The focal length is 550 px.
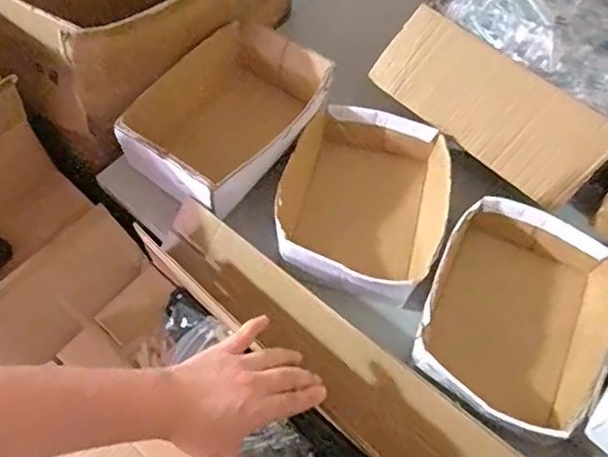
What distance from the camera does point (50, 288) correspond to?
689 mm

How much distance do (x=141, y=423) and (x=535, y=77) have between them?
1.944 ft

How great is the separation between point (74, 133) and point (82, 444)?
1.601ft

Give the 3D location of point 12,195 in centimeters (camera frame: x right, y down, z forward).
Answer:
(-42.3, -4.7, 76.4)

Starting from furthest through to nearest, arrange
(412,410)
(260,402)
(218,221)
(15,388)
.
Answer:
(218,221) → (412,410) → (260,402) → (15,388)

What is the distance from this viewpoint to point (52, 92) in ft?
2.380

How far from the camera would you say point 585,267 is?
706 mm

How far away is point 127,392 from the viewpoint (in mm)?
447

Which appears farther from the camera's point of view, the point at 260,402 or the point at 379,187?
the point at 379,187

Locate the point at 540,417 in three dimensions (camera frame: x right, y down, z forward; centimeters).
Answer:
(24.2, 19.4, 61.8)

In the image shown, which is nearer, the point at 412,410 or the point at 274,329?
the point at 412,410

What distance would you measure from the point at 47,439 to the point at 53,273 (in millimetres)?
318

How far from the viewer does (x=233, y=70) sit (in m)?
0.785

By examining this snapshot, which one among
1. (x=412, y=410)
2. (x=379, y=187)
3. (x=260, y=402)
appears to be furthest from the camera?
(x=379, y=187)

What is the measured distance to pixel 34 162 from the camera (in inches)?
29.86

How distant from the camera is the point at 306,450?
0.593 m

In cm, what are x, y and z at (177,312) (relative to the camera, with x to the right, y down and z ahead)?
(-15.0, 9.8, 64.7)

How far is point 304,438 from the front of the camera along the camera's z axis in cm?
60.4

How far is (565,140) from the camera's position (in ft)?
2.268

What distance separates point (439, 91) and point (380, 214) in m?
0.180

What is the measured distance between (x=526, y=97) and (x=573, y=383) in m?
0.332

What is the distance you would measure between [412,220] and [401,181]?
0.056m

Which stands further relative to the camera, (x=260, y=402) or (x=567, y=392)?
(x=567, y=392)
